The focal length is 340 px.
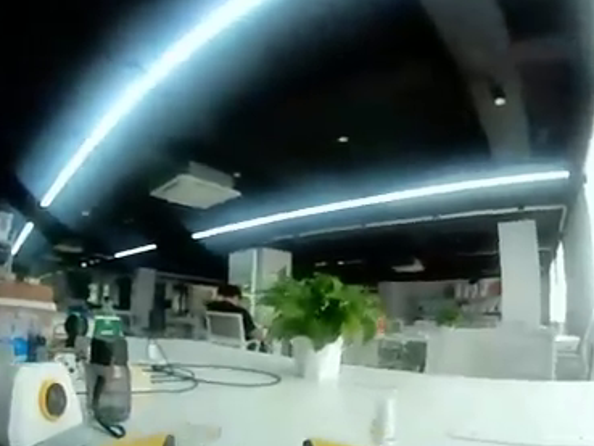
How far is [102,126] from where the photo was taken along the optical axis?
116.15 inches

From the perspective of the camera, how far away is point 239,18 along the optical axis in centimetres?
208.2

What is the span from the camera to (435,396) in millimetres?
705

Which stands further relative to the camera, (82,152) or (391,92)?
(82,152)

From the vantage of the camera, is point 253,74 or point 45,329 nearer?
point 45,329

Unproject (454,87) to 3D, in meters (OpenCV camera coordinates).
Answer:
(1.338, -1.170, 2.508)

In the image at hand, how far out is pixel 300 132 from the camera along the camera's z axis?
130.86 inches

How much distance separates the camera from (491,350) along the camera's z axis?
1.031m

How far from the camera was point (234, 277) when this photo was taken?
18.709 ft

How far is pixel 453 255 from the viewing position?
202.62 inches

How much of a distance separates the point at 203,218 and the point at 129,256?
64.20 inches

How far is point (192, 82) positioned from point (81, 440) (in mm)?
2954

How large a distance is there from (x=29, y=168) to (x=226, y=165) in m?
2.727

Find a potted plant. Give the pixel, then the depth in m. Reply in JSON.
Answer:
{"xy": [319, 319], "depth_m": 0.908}

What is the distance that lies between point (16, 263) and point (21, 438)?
6.406 m

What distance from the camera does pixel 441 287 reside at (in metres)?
5.122

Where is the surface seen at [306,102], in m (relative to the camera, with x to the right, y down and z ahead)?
(0.108, -1.078, 2.918)

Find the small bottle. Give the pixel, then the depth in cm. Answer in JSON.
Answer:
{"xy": [383, 417], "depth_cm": 27.4}

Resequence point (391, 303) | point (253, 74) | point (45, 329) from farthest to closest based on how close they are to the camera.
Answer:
point (391, 303) → point (253, 74) → point (45, 329)
